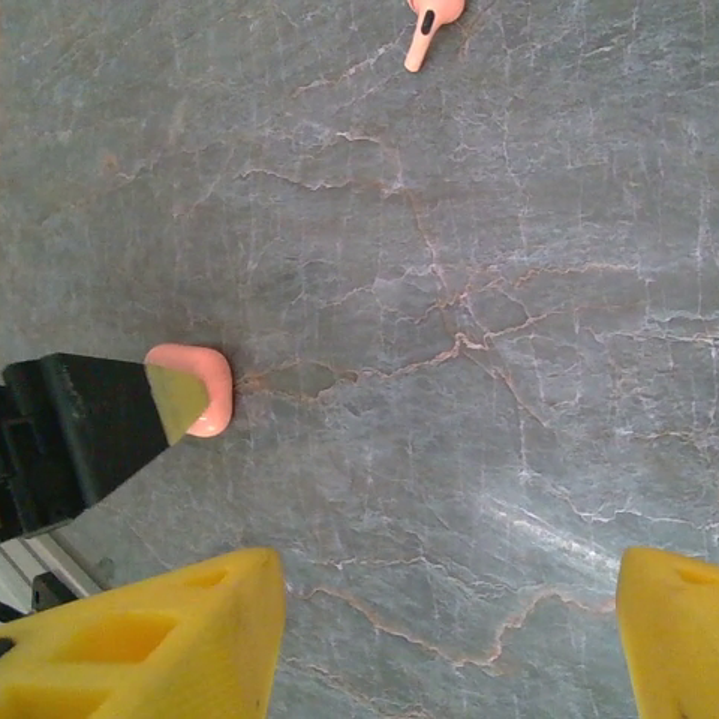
<question>fingers to the tiny stemmed pink earbud how far</question>
<answer>18.6 centimetres</answer>
